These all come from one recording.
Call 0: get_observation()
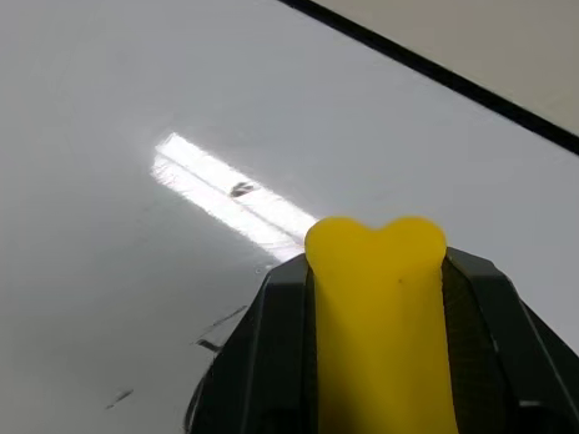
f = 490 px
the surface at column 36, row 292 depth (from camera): 13 cm
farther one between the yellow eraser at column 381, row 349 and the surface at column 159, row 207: The surface at column 159, row 207
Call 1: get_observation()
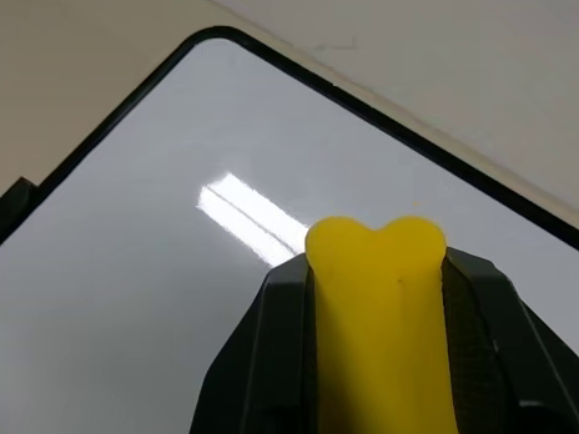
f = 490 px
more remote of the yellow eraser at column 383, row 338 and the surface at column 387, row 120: The surface at column 387, row 120
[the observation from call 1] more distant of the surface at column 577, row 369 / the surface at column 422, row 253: The surface at column 422, row 253
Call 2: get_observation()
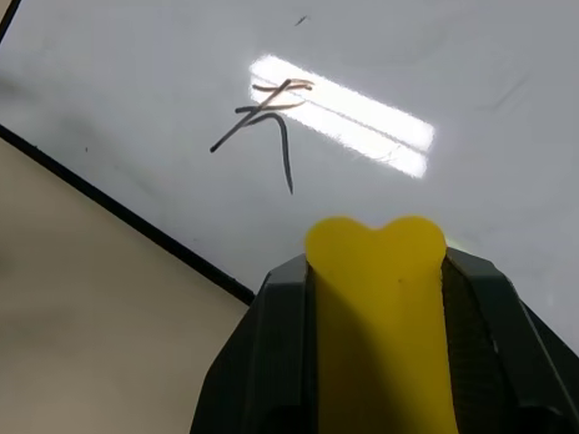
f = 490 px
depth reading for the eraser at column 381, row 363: 8 cm
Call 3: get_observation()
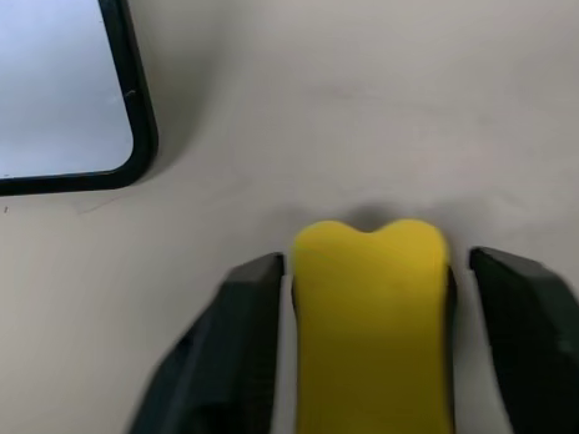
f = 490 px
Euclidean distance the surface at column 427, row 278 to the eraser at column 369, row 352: 2 cm
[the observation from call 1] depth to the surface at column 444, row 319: 9 cm
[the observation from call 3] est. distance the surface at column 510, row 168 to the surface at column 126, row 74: 9 cm
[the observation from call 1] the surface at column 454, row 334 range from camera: 8 cm
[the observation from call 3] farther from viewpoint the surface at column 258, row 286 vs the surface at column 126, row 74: The surface at column 126, row 74
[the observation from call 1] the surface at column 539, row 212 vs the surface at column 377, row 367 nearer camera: The surface at column 377, row 367
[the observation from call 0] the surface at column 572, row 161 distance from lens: 12 cm
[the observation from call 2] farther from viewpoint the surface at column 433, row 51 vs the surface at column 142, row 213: The surface at column 142, row 213
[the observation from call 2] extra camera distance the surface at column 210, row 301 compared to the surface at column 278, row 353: 10 cm
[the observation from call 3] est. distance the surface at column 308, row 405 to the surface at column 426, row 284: 3 cm
